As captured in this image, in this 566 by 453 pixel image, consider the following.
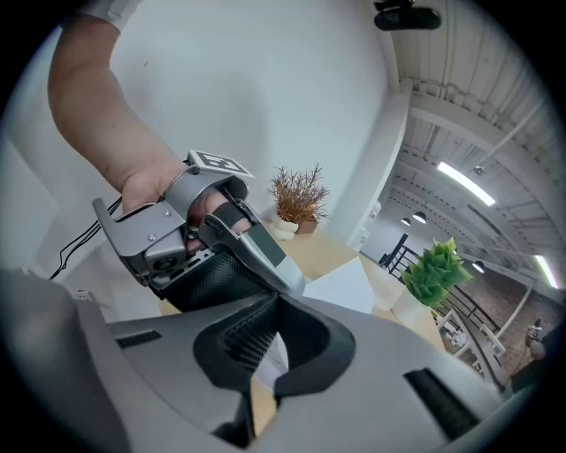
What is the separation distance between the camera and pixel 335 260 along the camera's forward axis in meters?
0.555

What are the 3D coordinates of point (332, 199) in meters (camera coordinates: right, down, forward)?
(0.459, -0.258, 1.150)

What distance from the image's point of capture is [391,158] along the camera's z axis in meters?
1.116

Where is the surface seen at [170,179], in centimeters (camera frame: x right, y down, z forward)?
(-11.3, -5.0, 10.9)

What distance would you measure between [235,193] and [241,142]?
38.6 centimetres

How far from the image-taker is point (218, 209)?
0.388 feet

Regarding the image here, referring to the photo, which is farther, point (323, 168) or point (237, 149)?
point (323, 168)

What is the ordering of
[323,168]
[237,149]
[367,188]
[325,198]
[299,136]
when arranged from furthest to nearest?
[367,188] > [325,198] > [323,168] > [299,136] > [237,149]

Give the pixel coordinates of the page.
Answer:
(340, 283)

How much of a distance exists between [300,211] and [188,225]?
1.239ft

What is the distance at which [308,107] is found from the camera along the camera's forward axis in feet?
1.587

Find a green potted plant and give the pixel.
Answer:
(434, 274)

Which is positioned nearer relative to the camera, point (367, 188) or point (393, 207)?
point (367, 188)

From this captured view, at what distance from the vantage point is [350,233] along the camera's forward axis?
134.7 cm

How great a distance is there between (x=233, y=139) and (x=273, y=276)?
1.497 feet

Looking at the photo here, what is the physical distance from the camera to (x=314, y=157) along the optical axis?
0.695m

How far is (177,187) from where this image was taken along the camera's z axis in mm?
102

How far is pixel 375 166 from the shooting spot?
1142 mm

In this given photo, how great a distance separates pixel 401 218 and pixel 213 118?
5999mm
